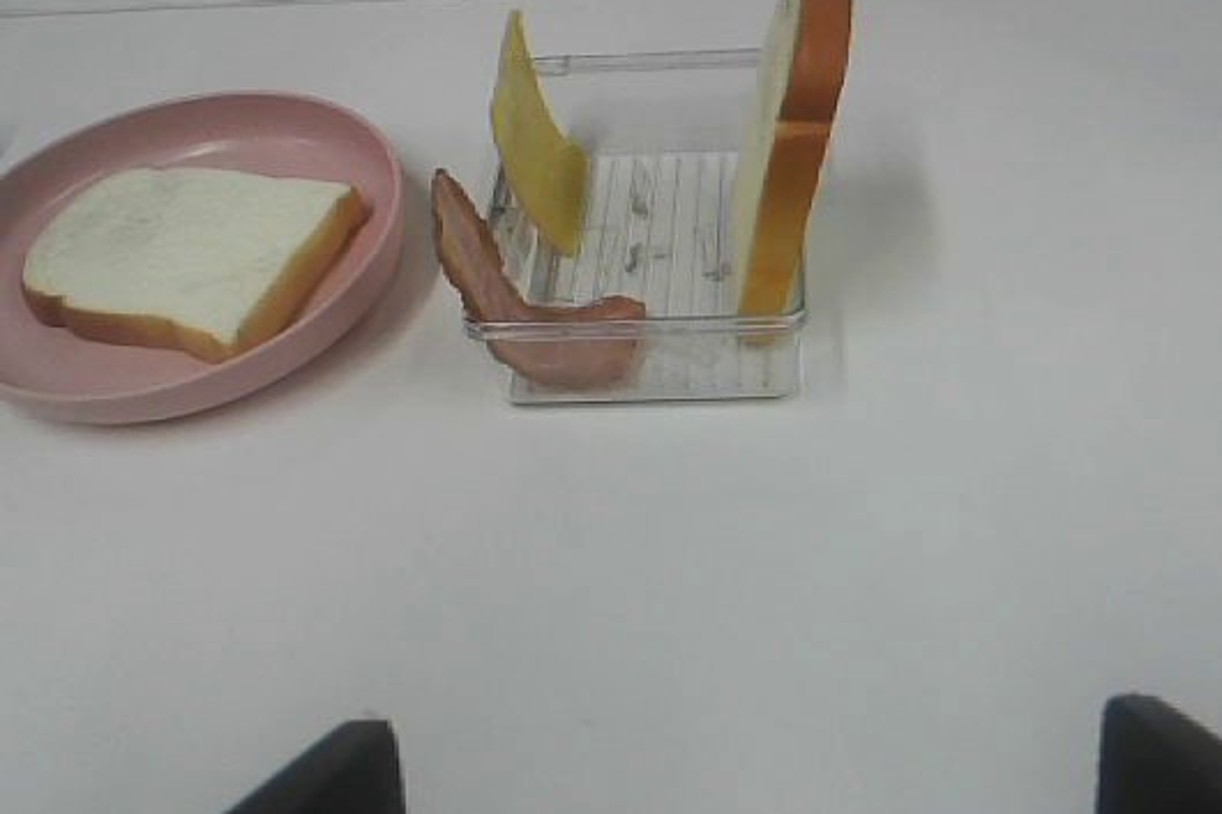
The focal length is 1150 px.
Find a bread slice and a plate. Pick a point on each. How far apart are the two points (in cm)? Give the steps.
Bread slice: at (192, 259), depth ≈ 50.5 cm
Plate: at (70, 379), depth ≈ 49.1 cm
Difference in the image plane ≈ 7.0 cm
Depth difference = 50.5 − 49.1 = 1.4 cm
Straight-line distance = √(difference in the image plane² + depth difference²) = √(7.0² + 1.4²) = 7.1 cm
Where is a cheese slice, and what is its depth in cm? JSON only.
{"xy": [545, 167], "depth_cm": 53.1}
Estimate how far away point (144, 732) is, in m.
0.391
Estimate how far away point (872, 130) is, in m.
0.585
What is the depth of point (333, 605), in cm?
41.9
